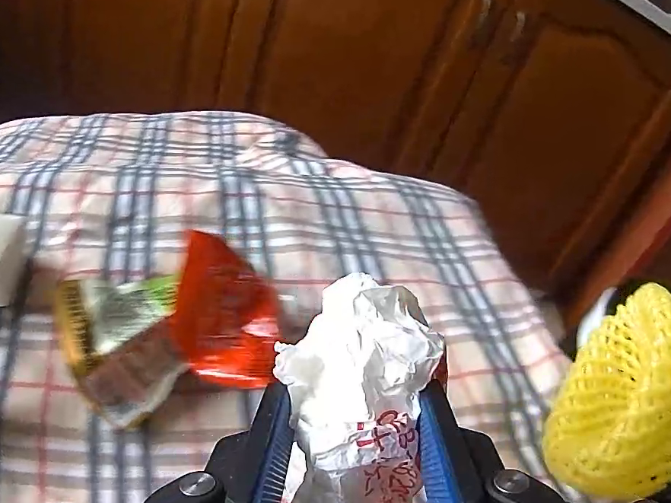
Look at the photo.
The white wrapper at (x=357, y=374) appears at a camera distance of 10.9 centimeters.
The breadth of the red snack wrapper at (x=226, y=312) is about 4.9 centimeters.
Seen from the camera, the red snack wrapper at (x=226, y=312) lies at a depth of 21.6 centimeters.
The distance from the white wrapper at (x=357, y=374) to the red snack wrapper at (x=226, y=312) is 12.3 centimeters.
